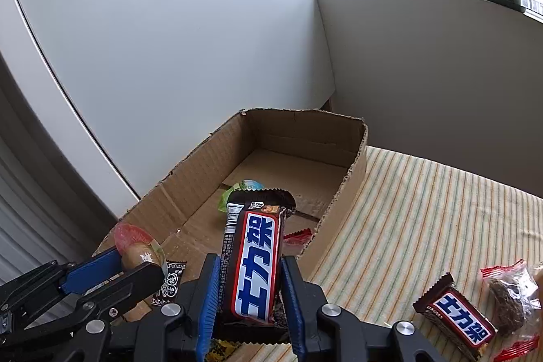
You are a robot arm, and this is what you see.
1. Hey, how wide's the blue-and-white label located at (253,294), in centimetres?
About 1.6cm across.
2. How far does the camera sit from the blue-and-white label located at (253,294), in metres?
Maybe 0.101m.
